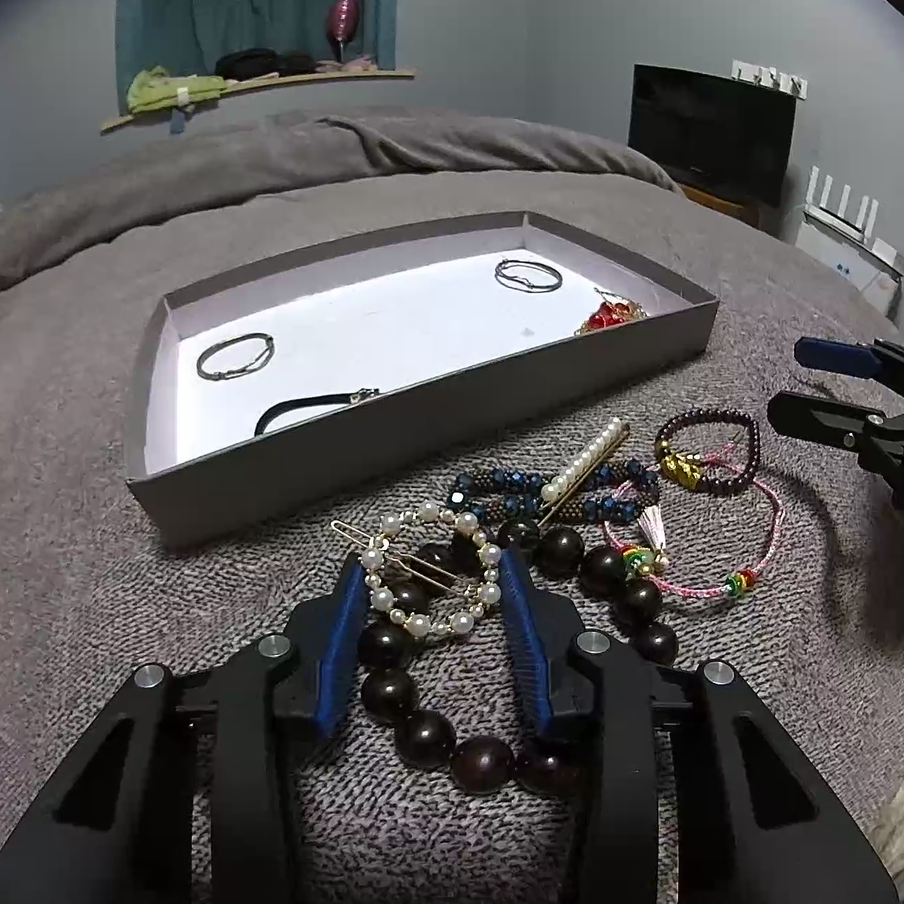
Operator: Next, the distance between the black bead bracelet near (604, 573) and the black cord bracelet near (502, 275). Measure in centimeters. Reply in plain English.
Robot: That's roughly 23.0 centimeters.
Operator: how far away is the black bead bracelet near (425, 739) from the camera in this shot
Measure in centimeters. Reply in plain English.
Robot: I'd say 8.2 centimeters.
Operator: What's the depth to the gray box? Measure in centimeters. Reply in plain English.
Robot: 23.5 centimeters or so.
